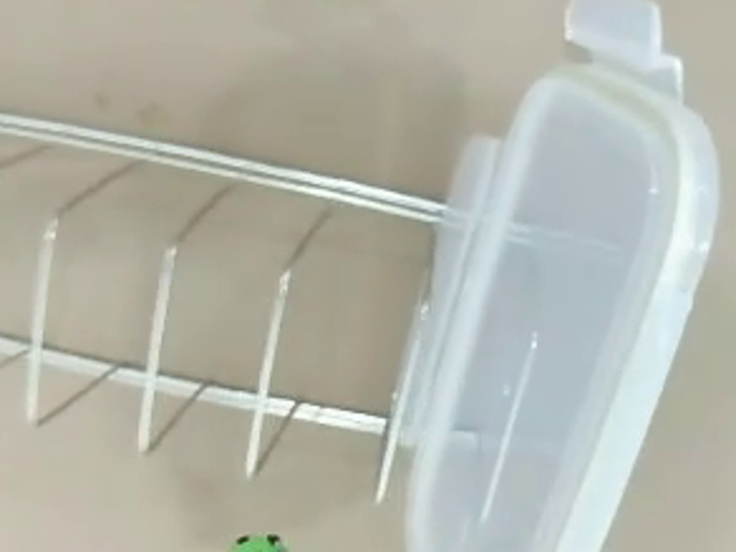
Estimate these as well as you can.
Which is nearest the camera out of the surface at 626,291 and the surface at 134,369? Answer in a sentence. Comparing the surface at 626,291 and the surface at 134,369, the smaller distance from the camera belongs to the surface at 626,291.
How far off is the surface at 34,444 from whoever took this picture? Answer in a sentence. The distance between the lens and the surface at 34,444 is 38.4 centimeters.
With the surface at 492,409 as zero, what's the depth of the surface at 409,316? Answer in a sentence. The additional distance from the camera to the surface at 409,316, beyond the surface at 492,409, is 7.6 centimeters.
How far is it from the surface at 492,409 over to the surface at 149,452? Answer in a sentence. A string stretched from the surface at 492,409 to the surface at 149,452 would measure 16.8 centimeters.
Camera distance of the surface at 142,122? Answer in a sentence. The surface at 142,122 lies at roughly 34.9 centimeters from the camera.
